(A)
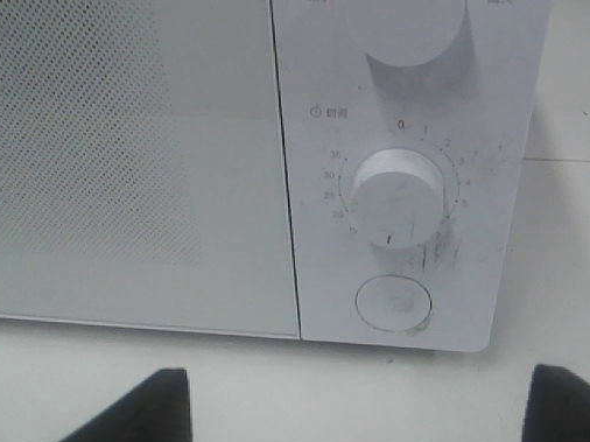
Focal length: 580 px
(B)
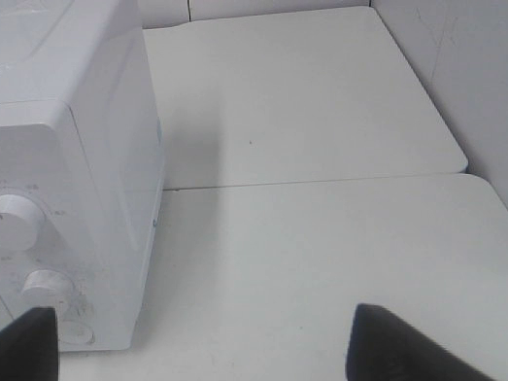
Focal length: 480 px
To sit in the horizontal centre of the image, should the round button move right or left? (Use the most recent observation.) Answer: Right
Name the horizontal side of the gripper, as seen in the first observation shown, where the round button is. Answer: Right
